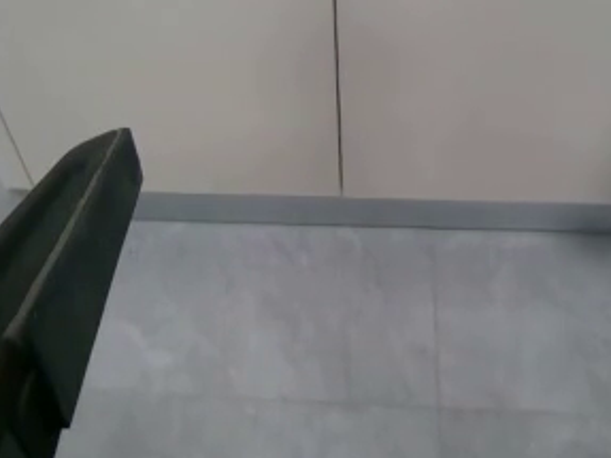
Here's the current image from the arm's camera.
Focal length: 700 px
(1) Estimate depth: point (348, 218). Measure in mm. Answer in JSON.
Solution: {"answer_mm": 1009}
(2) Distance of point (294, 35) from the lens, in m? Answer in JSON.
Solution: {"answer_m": 0.725}
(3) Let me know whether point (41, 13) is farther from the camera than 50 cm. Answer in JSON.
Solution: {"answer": true}
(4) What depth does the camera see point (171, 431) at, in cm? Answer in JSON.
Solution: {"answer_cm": 81.9}
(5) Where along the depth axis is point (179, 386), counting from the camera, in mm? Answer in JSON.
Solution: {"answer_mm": 857}
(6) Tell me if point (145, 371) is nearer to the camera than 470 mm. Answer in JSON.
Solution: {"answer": false}
